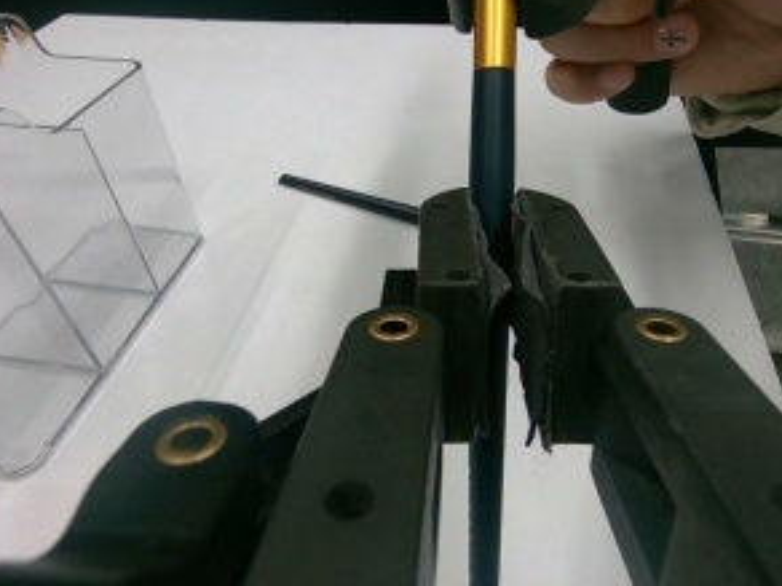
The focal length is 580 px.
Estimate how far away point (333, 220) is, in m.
0.289
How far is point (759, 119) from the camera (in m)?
0.250
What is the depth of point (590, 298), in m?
0.082
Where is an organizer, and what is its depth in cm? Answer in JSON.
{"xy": [44, 236], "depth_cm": 18.2}
